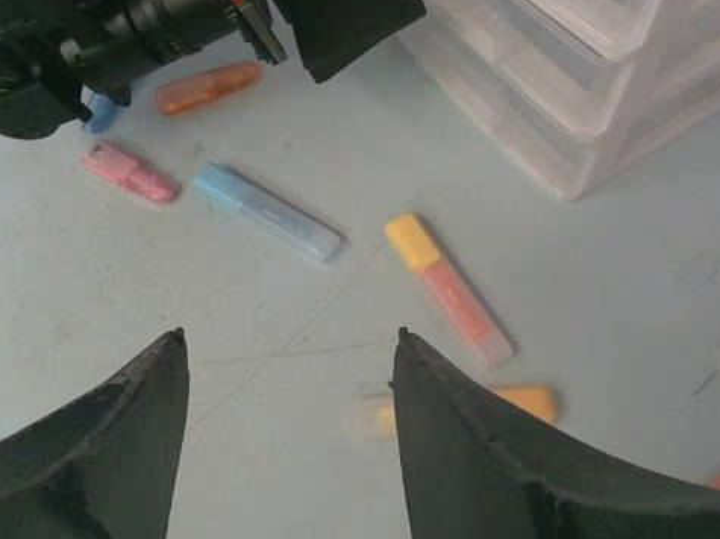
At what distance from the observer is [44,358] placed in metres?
0.43

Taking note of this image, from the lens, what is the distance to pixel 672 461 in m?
0.38

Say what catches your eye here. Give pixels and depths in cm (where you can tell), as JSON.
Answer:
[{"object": "yellow highlighter", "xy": [529, 401]}, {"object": "orange highlighter", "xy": [209, 88], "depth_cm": 50.8}]

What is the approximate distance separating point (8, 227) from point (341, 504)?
0.33 meters

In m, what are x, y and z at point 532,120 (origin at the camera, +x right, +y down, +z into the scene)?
(0.115, -0.101, 0.455)

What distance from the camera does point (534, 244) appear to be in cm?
44.2

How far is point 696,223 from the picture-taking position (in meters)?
0.44

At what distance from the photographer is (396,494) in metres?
0.37

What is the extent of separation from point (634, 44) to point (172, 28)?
0.24 meters

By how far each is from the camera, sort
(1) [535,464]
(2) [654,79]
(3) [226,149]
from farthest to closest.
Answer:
(3) [226,149], (2) [654,79], (1) [535,464]

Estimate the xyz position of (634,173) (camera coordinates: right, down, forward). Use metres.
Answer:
(0.184, -0.065, 0.461)

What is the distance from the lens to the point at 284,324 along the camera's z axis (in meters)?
0.43

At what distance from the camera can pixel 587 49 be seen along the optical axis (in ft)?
1.17

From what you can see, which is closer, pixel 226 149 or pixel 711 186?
pixel 711 186

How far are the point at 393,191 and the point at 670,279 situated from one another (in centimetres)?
18.5

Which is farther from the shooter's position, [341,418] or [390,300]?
[390,300]

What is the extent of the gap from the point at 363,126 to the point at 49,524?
0.46 meters

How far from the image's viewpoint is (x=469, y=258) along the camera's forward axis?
0.44 metres
